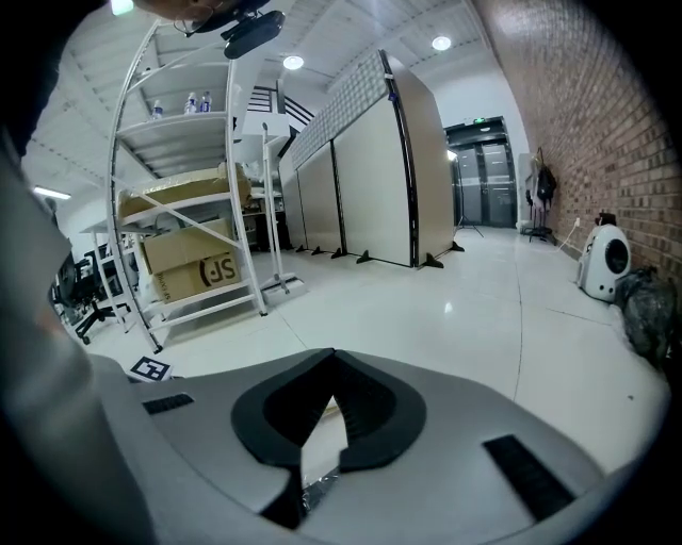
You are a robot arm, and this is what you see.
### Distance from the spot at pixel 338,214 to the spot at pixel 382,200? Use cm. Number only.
64

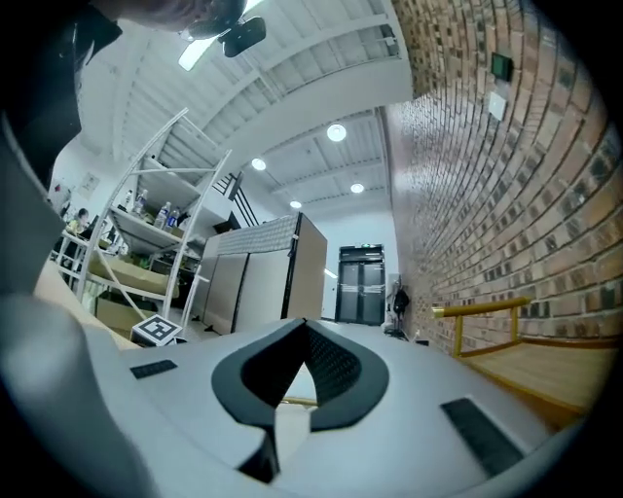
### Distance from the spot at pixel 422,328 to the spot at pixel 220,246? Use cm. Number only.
366

